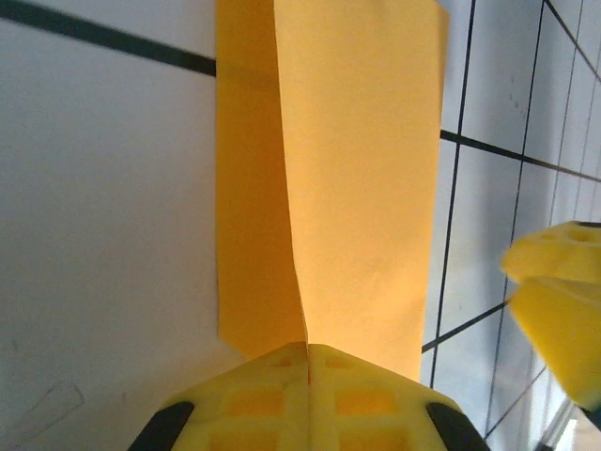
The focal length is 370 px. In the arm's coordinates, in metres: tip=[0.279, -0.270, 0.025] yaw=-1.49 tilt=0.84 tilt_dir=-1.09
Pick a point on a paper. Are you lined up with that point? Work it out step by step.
Paper: pixel (326, 157)
Spot straight below the gripper: (272, 347)
Offset right in the image ≈ 0.022 m
Offset up in the image ≈ 0.051 m
Image right, in the arm's axes = (cos(yaw), sin(yaw)) = (cos(-1.49), sin(-1.49)) = (0.081, -0.997)
Image up, in the arm's axes = (-sin(yaw), cos(yaw)) = (0.997, 0.081)
Move = offset right × image right + offset up × image up = 0.022 × (0.081, -0.997) + 0.051 × (0.997, 0.081) = (0.053, -0.018) m
Target = tip + move = (0.279, -0.270) + (0.053, -0.018) = (0.332, -0.288) m
Length of the move = √(0.053² + (-0.018)²) = 0.056 m
Lined up (within 0.02 m)? 0.056 ≥ 0.02, so no
